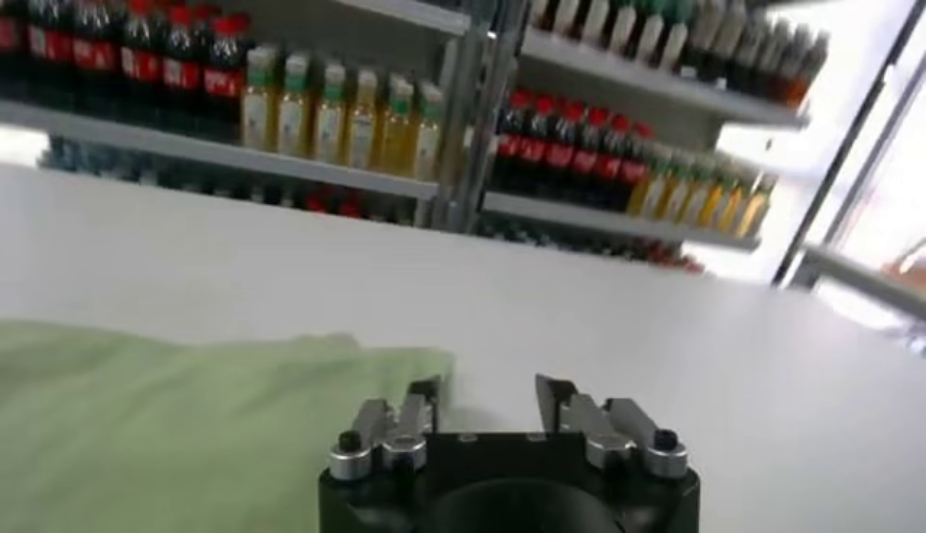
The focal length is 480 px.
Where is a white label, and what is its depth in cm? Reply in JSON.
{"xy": [329, 115], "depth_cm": 101.2}
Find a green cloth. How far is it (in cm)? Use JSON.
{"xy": [165, 438], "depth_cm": 23.1}
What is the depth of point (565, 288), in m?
0.531
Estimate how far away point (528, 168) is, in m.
1.171
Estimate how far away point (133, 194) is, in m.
0.472
